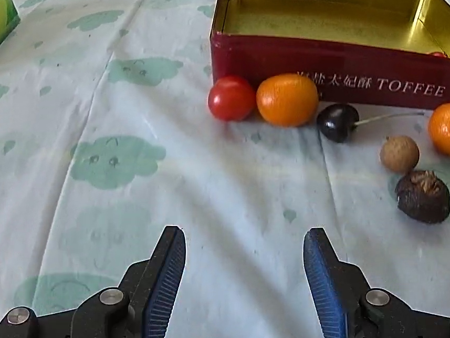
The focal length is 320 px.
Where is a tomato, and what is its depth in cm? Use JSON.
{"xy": [232, 98], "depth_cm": 20.3}
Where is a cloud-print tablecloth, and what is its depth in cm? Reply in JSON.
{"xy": [31, 163], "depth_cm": 19.3}
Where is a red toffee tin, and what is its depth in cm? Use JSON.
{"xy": [352, 79], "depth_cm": 21.5}
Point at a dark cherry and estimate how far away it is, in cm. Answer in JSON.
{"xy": [338, 121], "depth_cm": 19.5}
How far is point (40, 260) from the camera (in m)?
0.151
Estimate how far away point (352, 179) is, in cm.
19.0
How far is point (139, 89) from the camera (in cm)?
23.7
